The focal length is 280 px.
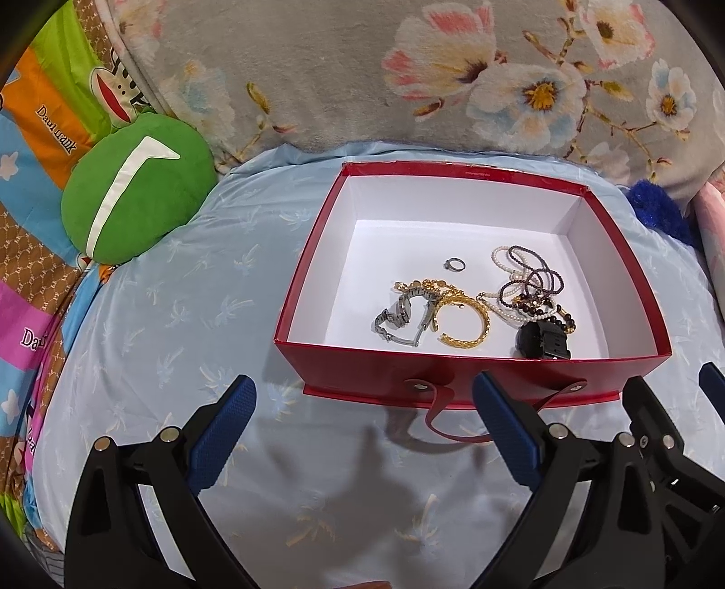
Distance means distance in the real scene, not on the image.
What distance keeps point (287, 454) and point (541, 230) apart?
1.338 ft

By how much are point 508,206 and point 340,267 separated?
0.230 m

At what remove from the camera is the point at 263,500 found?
0.174 m

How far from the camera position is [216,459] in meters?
0.070

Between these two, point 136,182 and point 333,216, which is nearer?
point 333,216

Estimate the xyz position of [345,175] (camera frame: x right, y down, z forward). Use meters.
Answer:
(-0.020, -0.142, 0.312)

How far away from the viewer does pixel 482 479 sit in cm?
17.2

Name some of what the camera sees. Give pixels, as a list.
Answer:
- coloured sheet (40,136)

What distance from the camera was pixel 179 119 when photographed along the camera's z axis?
1.334 ft

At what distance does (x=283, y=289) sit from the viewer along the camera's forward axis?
31.8cm

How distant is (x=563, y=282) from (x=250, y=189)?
50.8 centimetres

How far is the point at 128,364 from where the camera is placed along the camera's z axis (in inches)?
10.43

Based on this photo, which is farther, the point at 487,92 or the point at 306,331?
the point at 487,92

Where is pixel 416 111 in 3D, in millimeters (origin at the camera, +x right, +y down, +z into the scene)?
(90, -306, 387)

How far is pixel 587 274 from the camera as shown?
0.881 ft

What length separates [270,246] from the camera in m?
0.370

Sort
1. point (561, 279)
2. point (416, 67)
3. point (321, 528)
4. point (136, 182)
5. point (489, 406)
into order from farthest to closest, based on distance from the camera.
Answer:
1. point (136, 182)
2. point (416, 67)
3. point (561, 279)
4. point (321, 528)
5. point (489, 406)

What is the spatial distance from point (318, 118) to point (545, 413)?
525mm
